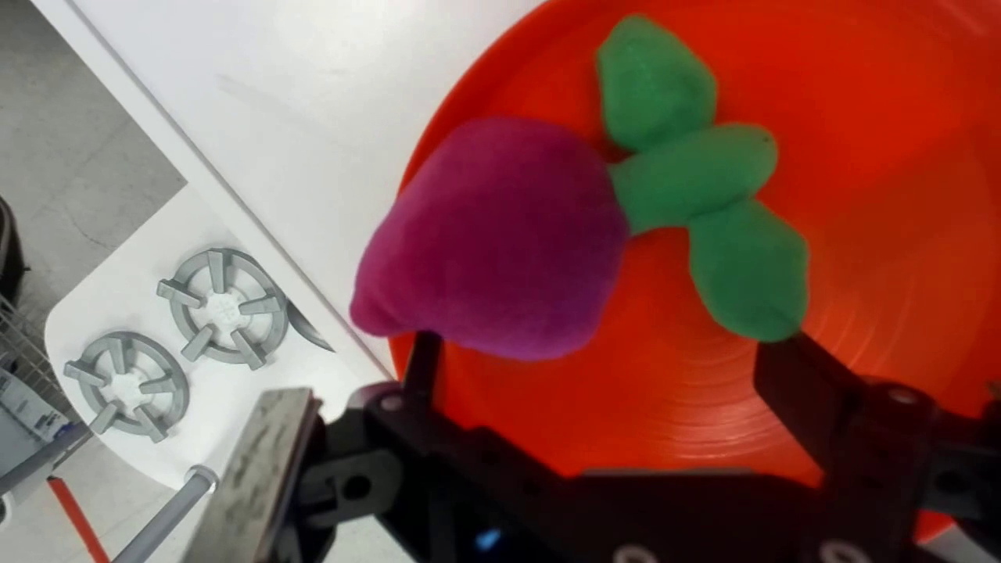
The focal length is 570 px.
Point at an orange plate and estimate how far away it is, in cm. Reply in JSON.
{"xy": [883, 117], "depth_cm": 14.7}
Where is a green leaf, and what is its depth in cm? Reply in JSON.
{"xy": [755, 274], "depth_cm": 14.0}
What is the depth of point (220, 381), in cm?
66.7
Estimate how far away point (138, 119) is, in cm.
18.0
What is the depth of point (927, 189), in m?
0.151
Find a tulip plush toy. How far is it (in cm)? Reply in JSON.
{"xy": [579, 212], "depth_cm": 14.3}
